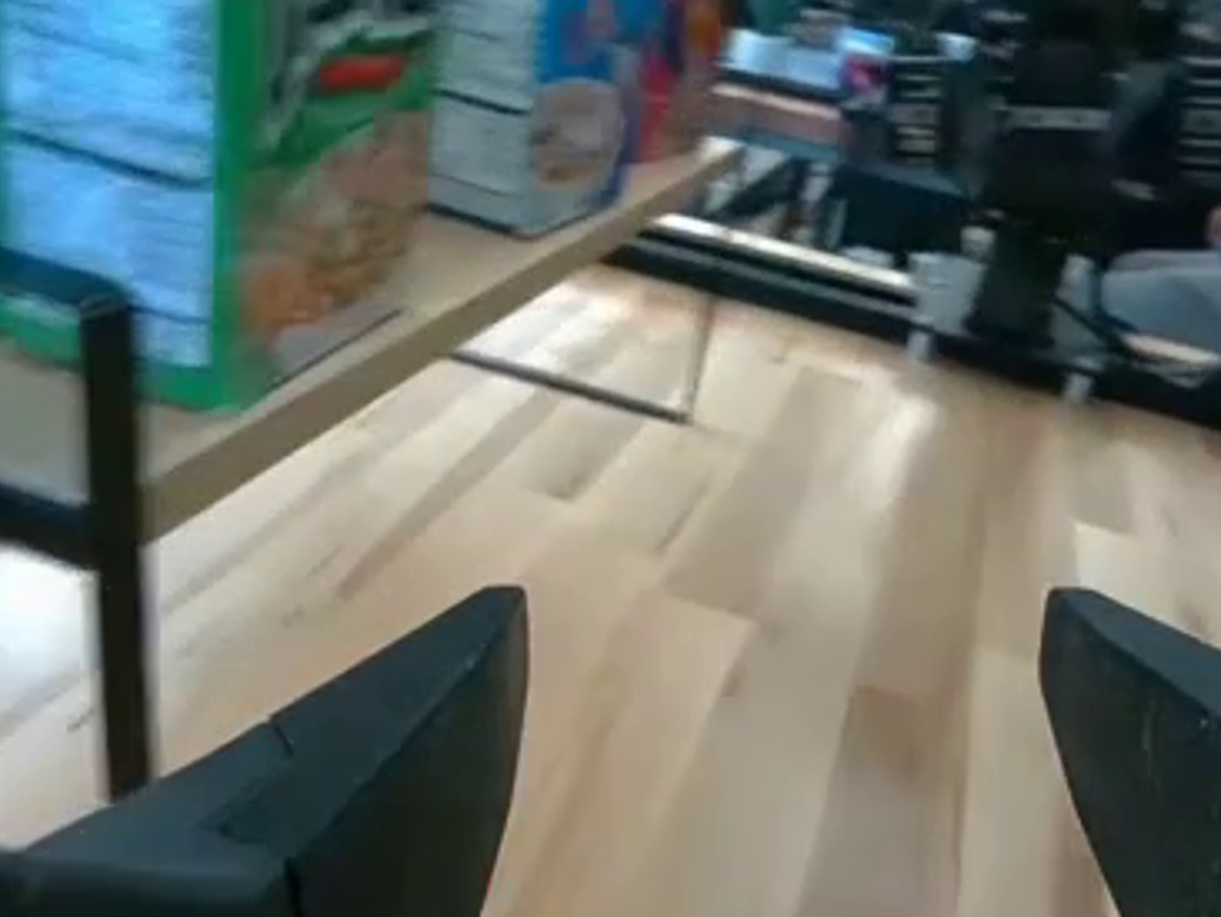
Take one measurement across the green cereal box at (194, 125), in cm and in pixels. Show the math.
Actual span ≈ 7.6 cm
Opposite edges: (5, 125), (428, 125)
Apparent span = 428 − 5 = 423 px
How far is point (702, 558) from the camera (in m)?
0.456
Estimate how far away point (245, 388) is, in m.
0.191
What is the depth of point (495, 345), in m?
0.617
